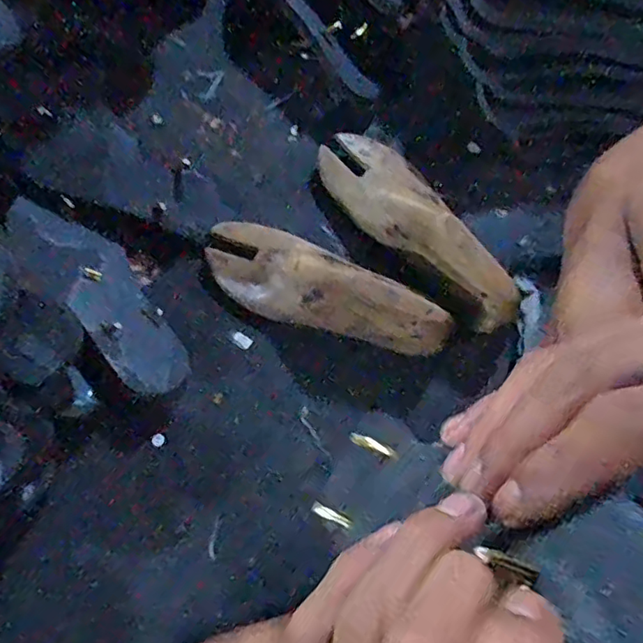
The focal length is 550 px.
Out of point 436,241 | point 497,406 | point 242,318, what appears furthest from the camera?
point 242,318

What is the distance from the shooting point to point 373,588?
0.517ft

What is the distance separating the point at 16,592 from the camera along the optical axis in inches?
17.60

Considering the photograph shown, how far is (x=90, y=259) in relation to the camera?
522 mm

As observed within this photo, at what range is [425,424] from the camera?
1.652ft

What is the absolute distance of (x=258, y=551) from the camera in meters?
0.492

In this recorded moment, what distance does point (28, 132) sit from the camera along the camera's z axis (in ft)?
1.668

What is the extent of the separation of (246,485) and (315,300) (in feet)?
0.593

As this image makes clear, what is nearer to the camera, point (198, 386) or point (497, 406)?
point (497, 406)

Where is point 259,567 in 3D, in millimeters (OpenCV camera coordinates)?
(-54, 216, 488)

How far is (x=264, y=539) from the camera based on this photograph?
1.627 ft

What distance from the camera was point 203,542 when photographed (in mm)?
491

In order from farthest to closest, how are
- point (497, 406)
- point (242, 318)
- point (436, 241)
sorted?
point (242, 318) → point (436, 241) → point (497, 406)

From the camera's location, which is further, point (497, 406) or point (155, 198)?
point (155, 198)

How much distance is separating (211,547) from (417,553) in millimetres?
373

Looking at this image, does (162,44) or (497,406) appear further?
(162,44)

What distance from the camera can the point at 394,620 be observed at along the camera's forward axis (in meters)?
0.143

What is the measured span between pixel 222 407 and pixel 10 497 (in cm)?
18.6

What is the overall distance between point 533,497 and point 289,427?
1.189 ft

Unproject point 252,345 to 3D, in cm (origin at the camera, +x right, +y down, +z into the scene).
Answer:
(-6.6, 2.3, 52.9)

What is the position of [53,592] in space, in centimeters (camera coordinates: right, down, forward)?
(-21.9, 22.1, 45.3)

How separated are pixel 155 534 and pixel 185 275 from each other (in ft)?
0.777

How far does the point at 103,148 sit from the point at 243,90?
155 millimetres
